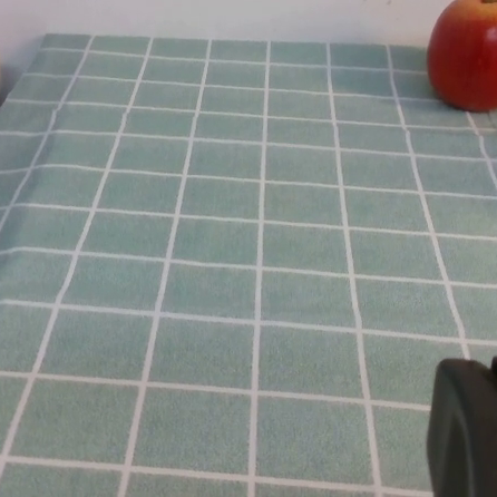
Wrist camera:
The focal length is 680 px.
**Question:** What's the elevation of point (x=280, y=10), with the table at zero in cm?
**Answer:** It's 2.6 cm up.

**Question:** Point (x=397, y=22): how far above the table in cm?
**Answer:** It's 2.0 cm up.

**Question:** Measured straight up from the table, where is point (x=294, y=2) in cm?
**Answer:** It's 3.3 cm up.

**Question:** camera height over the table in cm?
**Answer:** It's 23.2 cm up.

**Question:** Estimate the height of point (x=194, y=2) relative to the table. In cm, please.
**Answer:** Its height is 3.0 cm.

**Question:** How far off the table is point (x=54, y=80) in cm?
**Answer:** Its height is 0.0 cm.

